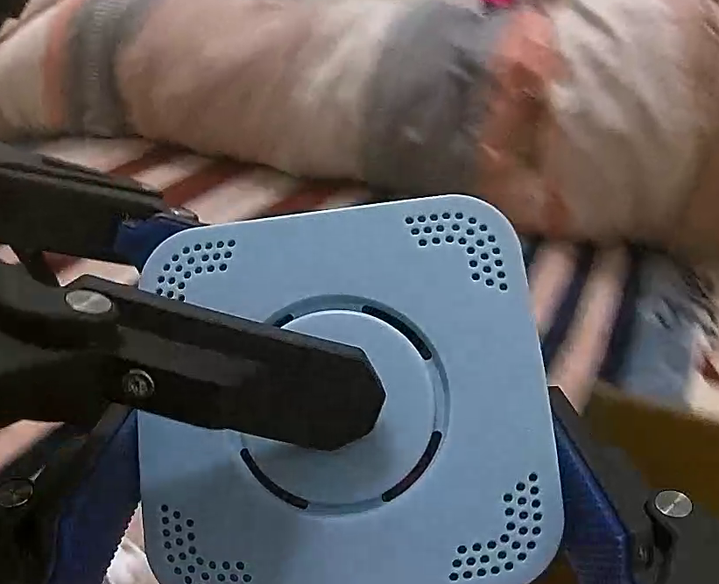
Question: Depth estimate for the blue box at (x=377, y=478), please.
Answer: 0.092 metres

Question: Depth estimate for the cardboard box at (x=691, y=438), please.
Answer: 0.186 metres

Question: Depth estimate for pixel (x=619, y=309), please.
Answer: 0.530 metres

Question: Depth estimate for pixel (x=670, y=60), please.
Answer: 0.436 metres

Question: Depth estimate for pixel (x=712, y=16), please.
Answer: 0.427 metres

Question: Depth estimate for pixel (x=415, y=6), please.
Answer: 0.675 metres

